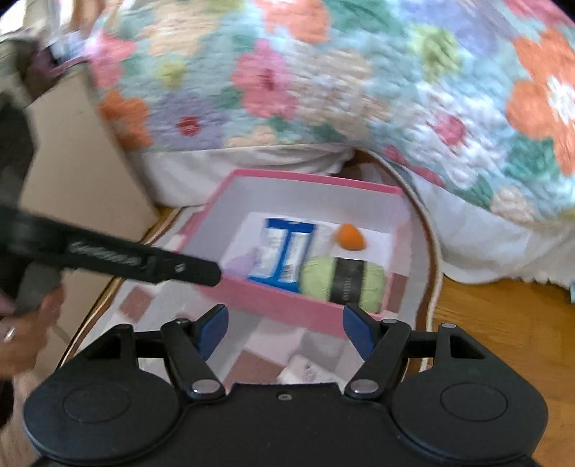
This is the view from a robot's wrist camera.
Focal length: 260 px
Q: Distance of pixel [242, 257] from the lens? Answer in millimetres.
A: 415
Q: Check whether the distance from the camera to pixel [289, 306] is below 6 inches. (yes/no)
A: No.
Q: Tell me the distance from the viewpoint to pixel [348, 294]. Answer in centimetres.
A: 31.5
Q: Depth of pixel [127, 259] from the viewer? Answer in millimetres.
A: 120
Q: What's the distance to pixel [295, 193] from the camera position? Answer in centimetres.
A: 43.5
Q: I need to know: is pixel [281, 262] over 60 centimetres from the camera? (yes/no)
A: No.
